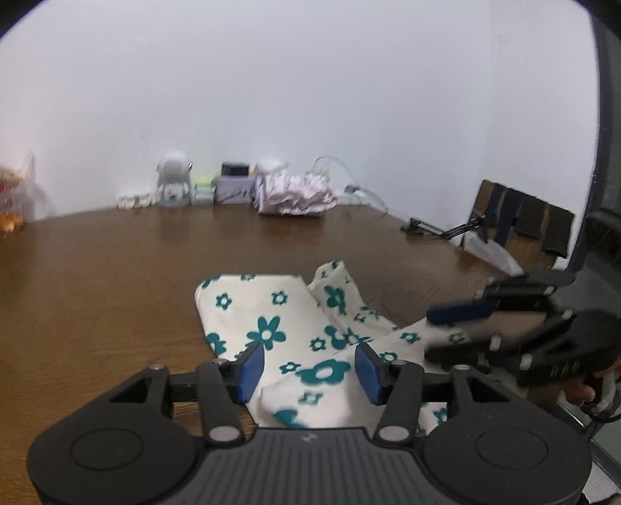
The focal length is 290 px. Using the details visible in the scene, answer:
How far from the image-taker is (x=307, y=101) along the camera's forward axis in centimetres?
70.7

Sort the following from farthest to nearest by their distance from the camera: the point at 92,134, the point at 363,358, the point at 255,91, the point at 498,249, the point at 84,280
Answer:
the point at 498,249
the point at 255,91
the point at 92,134
the point at 84,280
the point at 363,358

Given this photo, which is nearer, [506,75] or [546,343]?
[546,343]

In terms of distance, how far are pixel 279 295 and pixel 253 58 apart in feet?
2.265

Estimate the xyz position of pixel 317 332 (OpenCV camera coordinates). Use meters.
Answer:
(0.006, 0.044, 0.248)

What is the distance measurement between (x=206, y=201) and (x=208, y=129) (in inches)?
7.65

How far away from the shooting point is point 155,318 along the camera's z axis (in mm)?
255

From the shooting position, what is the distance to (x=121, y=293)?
0.922ft

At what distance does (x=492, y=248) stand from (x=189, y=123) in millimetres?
912

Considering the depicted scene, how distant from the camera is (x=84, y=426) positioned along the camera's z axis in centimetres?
4.8

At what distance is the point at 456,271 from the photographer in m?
0.469

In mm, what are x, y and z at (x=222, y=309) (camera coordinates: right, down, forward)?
(-81, 25, 254)

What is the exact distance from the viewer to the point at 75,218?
19.54 inches

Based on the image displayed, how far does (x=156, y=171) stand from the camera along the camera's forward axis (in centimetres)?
61.8

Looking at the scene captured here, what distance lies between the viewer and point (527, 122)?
0.849m

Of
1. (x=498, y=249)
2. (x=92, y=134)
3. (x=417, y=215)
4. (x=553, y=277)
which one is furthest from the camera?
(x=417, y=215)

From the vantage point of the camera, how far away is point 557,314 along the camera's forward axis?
14.5cm

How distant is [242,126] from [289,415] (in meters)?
0.729

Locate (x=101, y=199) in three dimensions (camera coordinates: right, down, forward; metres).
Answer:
(-0.536, -0.209, 0.575)

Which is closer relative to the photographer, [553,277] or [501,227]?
[553,277]

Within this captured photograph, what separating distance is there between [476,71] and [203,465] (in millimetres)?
1533

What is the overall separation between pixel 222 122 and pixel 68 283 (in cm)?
55.8

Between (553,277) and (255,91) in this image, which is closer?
(553,277)
